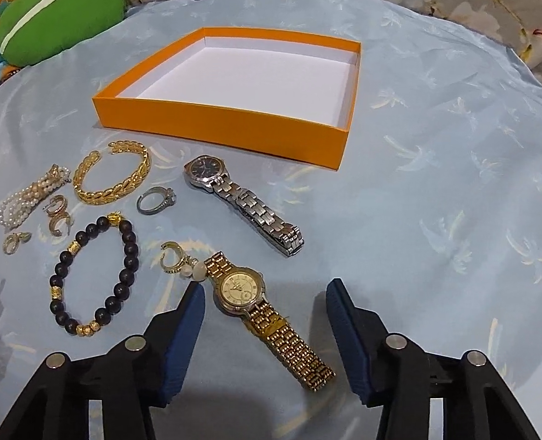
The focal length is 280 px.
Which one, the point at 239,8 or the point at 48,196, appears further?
the point at 239,8

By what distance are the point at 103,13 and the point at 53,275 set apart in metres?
0.663

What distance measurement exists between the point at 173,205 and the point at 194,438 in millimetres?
125

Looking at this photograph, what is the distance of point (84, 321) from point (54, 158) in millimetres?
161

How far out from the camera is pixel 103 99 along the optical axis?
0.611 ft

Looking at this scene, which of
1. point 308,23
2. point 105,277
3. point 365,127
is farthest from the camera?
point 308,23

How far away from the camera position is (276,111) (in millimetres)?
225

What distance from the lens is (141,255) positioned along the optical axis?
0.140 meters

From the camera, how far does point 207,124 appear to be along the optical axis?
0.602 ft

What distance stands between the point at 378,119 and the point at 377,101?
35 mm

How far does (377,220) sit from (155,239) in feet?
0.412

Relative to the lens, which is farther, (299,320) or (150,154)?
(150,154)

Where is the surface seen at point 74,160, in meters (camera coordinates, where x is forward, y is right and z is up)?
(0.188, -0.159, 0.048)

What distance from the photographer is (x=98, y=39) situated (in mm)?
416

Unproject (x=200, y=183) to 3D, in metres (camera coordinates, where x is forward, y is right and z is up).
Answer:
(0.165, -0.042, 0.022)

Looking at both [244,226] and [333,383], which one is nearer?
[333,383]

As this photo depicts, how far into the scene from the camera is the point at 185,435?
87mm

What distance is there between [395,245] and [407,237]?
0.035 ft

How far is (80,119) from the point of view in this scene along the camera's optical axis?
0.748 ft

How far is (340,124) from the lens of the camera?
213 millimetres

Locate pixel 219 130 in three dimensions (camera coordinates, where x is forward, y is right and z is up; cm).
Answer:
(18.5, -3.5, 6.1)

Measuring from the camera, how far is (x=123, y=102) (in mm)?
184

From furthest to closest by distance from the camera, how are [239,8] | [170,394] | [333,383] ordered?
[239,8], [333,383], [170,394]
